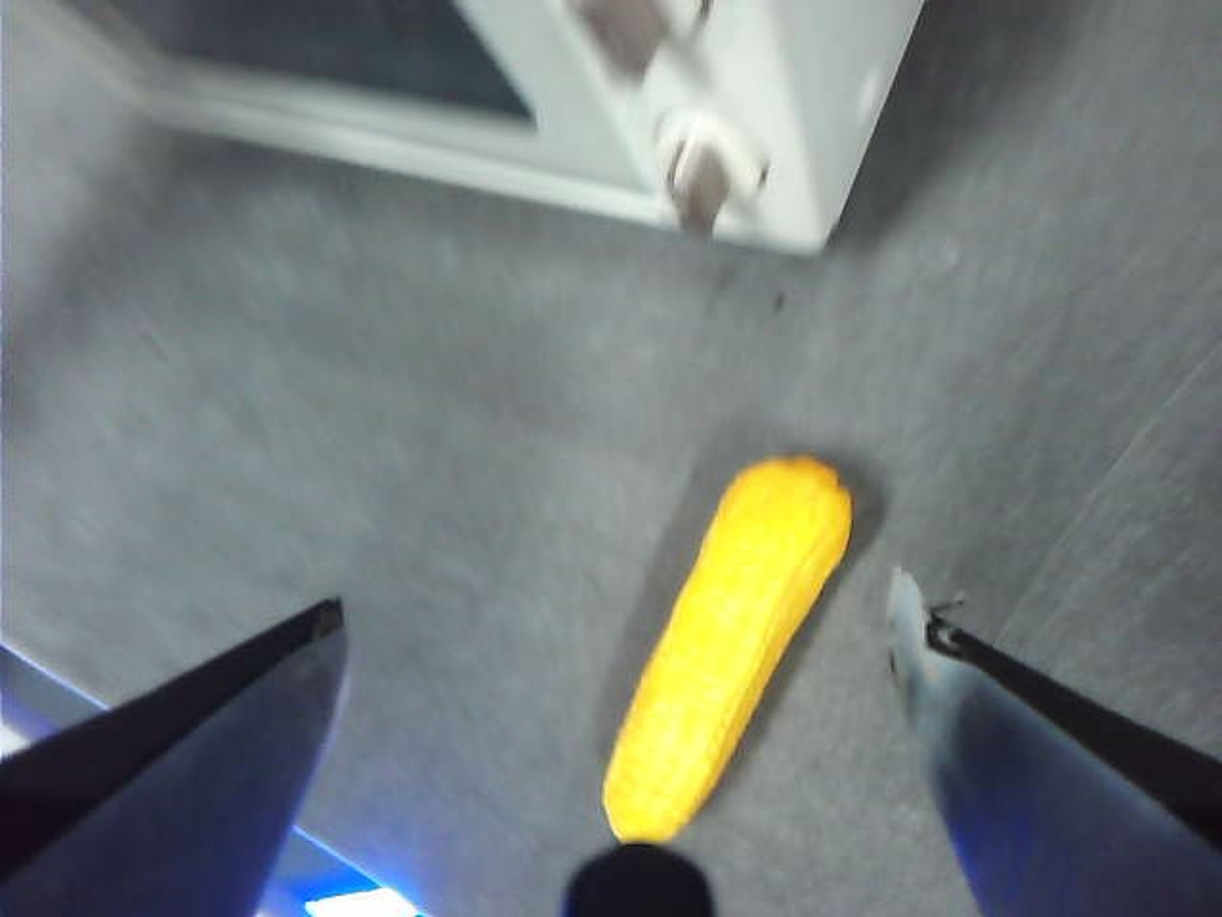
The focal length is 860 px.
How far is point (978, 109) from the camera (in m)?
0.33
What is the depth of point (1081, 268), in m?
0.30
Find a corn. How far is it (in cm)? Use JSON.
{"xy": [774, 545], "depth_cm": 26.8}
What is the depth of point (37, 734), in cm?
37.9
